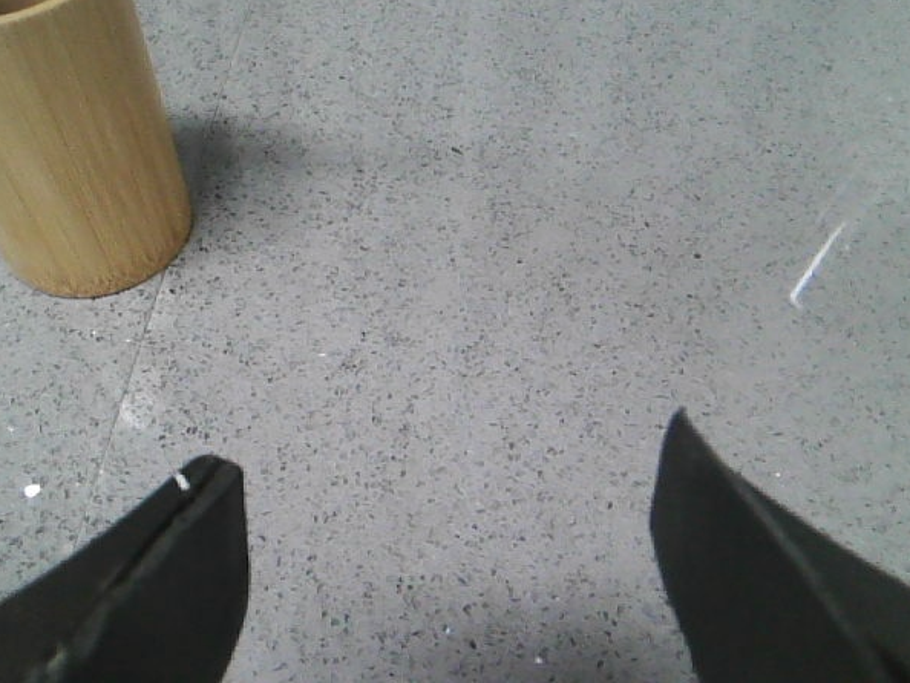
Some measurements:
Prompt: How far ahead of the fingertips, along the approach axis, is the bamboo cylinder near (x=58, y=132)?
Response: Around 0.152 metres to go.

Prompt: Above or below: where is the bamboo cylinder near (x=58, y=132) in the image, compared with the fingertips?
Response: The bamboo cylinder near (x=58, y=132) appears above the fingertips in the image.

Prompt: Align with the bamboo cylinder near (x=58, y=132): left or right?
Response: From what I can see, left.

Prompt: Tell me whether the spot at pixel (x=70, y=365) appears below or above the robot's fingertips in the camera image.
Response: The spot at pixel (x=70, y=365) appears above the robot's fingertips in the camera image.

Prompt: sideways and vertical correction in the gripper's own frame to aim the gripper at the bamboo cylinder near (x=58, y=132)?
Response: Move 0.125 metres left and 0.034 metres up.

